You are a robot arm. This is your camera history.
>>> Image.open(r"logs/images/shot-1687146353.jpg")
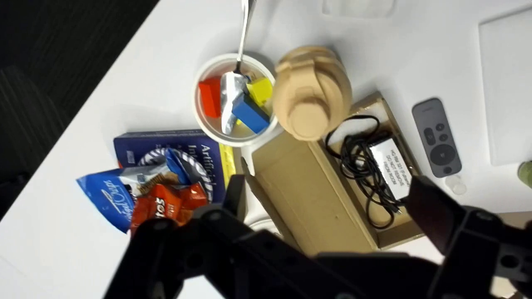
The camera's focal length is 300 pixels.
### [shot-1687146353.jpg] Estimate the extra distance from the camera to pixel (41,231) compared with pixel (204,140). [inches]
9.2 inches

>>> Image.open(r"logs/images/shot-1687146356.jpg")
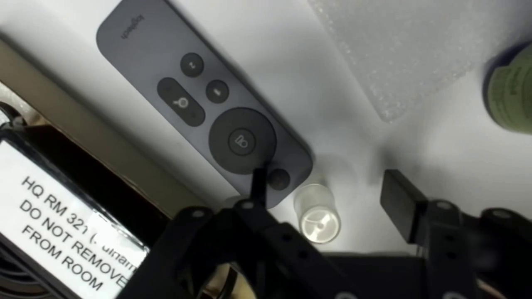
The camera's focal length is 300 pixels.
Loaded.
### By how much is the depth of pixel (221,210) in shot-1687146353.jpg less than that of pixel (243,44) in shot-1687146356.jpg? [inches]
2.0 inches

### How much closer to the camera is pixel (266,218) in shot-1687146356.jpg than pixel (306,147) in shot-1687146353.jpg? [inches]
15.7 inches

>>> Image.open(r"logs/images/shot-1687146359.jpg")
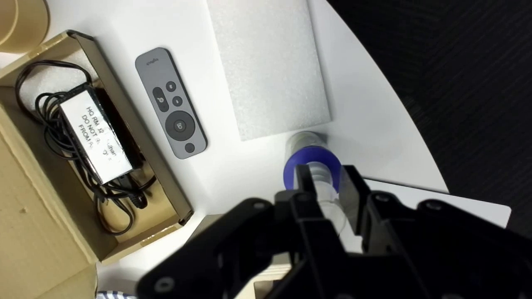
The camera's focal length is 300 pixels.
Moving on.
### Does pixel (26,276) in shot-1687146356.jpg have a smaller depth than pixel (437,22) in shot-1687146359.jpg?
yes

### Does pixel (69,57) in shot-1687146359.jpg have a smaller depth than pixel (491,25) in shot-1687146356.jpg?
no

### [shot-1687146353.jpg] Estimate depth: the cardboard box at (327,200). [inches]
20.7 inches

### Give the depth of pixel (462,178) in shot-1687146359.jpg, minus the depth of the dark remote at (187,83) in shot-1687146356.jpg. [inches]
39.7 inches

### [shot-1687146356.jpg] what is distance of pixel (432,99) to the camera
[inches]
6.7 inches

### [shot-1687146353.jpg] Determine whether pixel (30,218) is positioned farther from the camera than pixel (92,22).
no

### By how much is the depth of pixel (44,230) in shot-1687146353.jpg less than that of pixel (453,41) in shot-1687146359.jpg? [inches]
11.8 inches

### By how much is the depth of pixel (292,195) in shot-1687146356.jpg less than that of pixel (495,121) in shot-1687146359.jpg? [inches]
37.1 inches

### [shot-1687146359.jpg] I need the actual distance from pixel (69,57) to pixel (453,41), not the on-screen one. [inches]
46.3 inches

